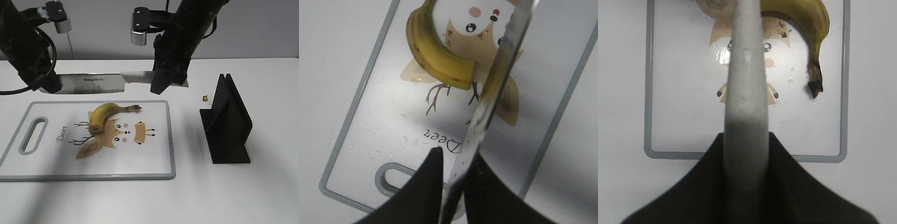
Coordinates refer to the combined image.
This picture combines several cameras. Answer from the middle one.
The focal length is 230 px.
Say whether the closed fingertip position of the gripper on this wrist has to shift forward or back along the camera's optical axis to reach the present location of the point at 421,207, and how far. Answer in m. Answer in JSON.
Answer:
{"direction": "back", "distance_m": 0.052}

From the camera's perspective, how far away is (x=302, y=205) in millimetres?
277

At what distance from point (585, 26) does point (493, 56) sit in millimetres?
107

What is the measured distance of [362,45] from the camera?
260 mm

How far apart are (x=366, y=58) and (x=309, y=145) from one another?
122 millimetres

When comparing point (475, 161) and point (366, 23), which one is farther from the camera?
point (366, 23)

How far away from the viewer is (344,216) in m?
0.277

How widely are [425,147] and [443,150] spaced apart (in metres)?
0.022

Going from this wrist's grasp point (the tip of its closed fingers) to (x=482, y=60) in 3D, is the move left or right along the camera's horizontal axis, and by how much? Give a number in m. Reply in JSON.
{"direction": "right", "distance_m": 0.035}

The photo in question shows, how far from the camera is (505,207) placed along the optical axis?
0.224 ft

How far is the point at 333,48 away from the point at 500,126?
208 millimetres

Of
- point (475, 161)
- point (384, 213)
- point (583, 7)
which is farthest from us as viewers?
point (583, 7)

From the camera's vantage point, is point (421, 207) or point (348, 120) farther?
point (348, 120)

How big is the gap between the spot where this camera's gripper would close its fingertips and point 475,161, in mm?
23

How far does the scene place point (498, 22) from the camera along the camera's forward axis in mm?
254

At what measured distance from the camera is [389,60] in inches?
10.16

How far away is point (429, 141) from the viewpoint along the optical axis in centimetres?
26.5

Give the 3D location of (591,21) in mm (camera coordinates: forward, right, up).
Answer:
(255, 156, 92)

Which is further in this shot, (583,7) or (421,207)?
(583,7)

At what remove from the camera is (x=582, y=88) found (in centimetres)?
26.3

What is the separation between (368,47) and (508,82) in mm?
163

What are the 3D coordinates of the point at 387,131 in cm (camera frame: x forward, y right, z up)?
(26.5, -7.2, -3.1)

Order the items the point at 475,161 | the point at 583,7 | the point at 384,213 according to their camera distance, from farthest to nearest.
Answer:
the point at 583,7 > the point at 475,161 > the point at 384,213

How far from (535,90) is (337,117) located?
0.750ft

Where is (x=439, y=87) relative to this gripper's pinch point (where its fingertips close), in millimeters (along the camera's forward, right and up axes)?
(140, -15, 53)

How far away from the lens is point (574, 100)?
26.5 centimetres

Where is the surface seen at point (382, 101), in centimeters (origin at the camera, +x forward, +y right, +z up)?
(26.2, -7.8, 0.4)
